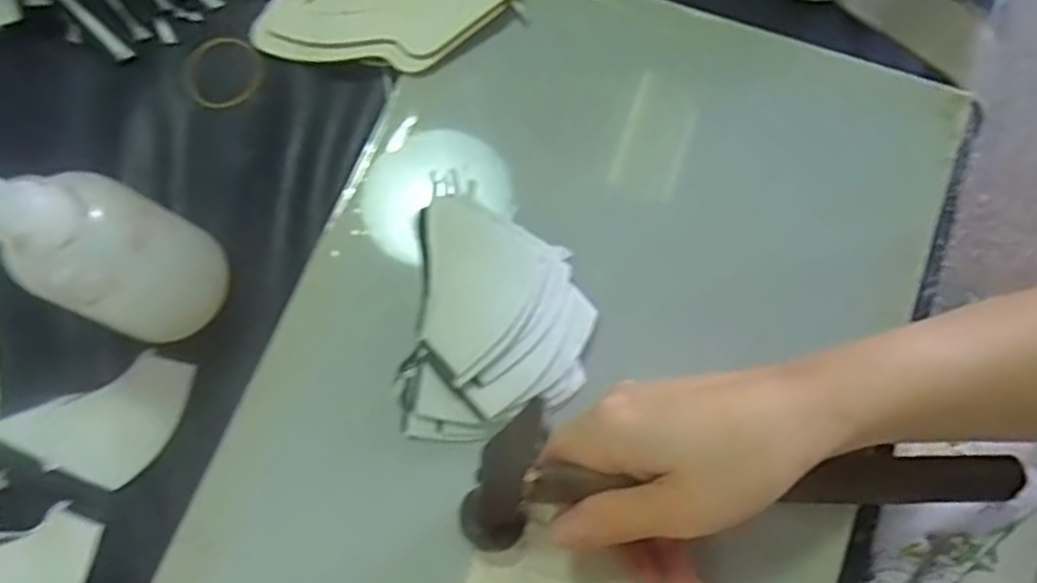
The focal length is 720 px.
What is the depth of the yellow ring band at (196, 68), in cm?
42.1
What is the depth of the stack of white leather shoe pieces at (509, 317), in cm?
35.2
